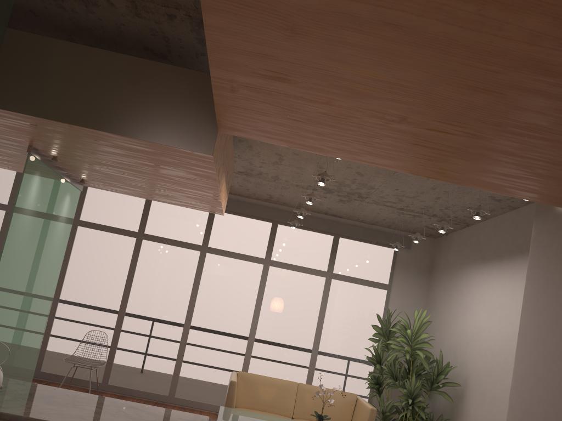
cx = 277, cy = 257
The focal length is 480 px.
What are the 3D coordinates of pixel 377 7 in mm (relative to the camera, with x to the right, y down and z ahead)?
(364, -911, 1762)

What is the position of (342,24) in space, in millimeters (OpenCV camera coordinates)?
(255, -915, 1903)

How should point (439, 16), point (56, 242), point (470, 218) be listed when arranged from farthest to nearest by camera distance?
point (470, 218), point (56, 242), point (439, 16)

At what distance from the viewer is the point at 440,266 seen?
7.55 meters

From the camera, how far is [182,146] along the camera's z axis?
3327mm

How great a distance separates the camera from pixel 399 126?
270cm

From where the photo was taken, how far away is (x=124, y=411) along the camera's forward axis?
2877 mm

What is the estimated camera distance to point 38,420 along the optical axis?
2.39m

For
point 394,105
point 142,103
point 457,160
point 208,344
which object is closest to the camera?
point 394,105

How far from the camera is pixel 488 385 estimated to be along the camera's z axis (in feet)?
17.9

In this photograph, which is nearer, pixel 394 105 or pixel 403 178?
pixel 394 105

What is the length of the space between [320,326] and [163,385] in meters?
2.58

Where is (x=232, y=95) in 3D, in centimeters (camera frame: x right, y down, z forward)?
(-25, -92, 273)

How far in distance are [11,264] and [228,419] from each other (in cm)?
242

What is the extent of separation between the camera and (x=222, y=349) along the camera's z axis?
752 cm

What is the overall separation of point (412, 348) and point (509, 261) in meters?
1.57

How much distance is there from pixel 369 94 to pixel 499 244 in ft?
13.7

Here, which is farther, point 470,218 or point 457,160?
point 470,218

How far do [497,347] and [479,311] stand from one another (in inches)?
26.3

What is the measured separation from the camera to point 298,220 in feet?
25.5

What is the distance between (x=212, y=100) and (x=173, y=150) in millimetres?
442

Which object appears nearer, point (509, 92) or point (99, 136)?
point (509, 92)

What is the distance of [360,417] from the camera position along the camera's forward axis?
19.6 ft
